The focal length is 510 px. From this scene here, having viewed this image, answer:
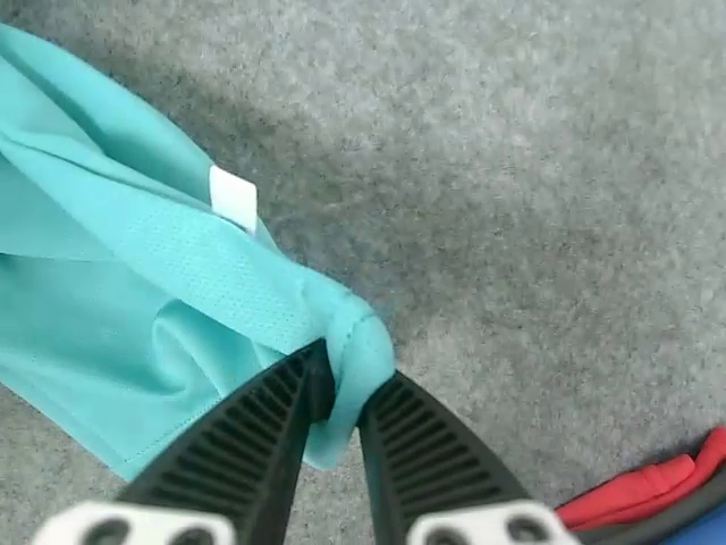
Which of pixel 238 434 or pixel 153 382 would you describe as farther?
pixel 153 382

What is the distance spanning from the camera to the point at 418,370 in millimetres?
267

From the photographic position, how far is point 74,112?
0.184 m

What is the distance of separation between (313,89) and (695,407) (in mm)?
275

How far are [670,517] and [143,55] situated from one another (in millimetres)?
339

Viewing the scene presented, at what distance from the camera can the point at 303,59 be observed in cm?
24.0

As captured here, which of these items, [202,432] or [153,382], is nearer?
[202,432]

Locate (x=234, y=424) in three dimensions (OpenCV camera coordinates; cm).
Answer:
(-2.7, 2.9, 9.9)

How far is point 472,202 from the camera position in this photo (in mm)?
260

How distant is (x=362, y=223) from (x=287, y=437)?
0.538ft

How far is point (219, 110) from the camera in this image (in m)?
0.237

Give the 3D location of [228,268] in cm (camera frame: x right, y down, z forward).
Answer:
(-4.3, -0.1, 15.0)

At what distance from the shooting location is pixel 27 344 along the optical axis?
0.205m

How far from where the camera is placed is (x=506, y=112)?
25.7 centimetres

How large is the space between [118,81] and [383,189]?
12.9 centimetres

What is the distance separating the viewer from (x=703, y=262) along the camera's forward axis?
11.18 inches

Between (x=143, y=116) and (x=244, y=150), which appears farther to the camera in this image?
(x=244, y=150)
